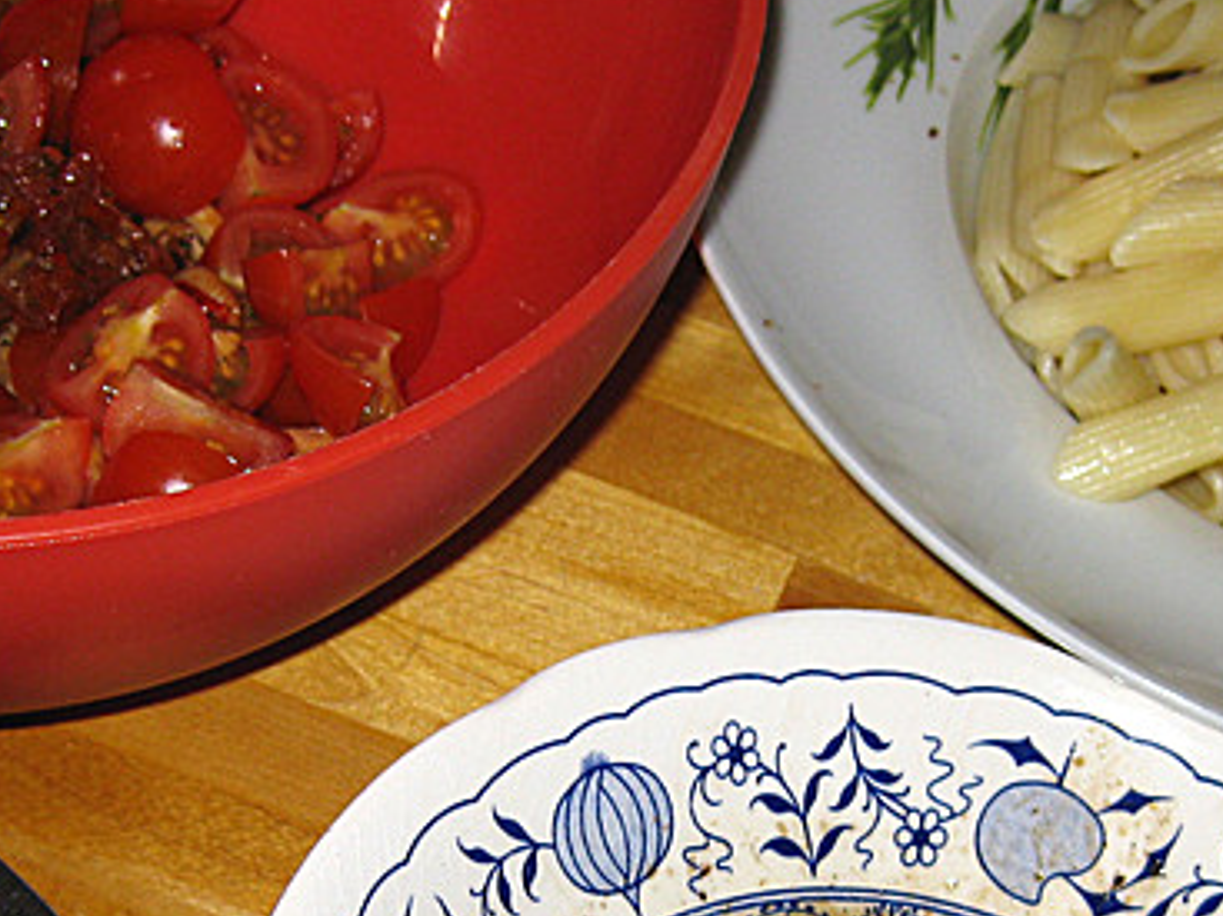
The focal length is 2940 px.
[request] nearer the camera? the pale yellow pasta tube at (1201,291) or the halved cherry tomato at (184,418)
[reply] the halved cherry tomato
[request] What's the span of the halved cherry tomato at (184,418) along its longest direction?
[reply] 3 centimetres
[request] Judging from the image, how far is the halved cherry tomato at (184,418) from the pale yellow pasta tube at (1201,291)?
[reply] 21 centimetres
